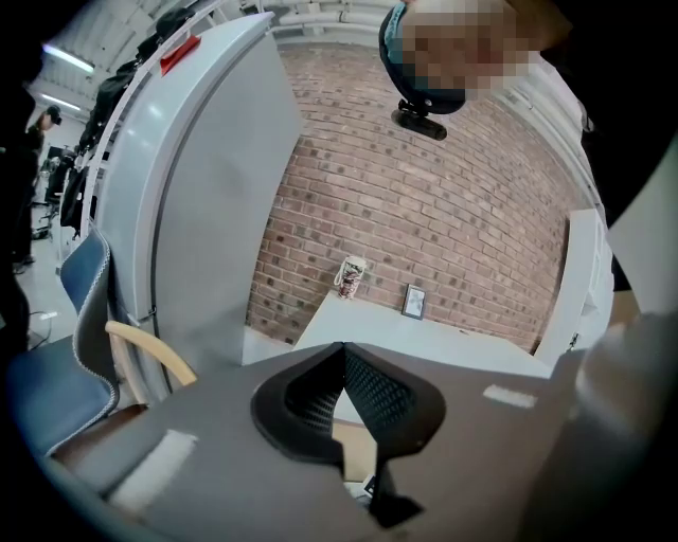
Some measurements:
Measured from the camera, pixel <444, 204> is 0.679 metres away.
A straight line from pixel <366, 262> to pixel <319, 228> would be 0.268 metres long.
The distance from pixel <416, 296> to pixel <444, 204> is 0.474 metres.
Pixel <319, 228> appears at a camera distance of 0.730 metres.
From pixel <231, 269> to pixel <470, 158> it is 1.280 metres.
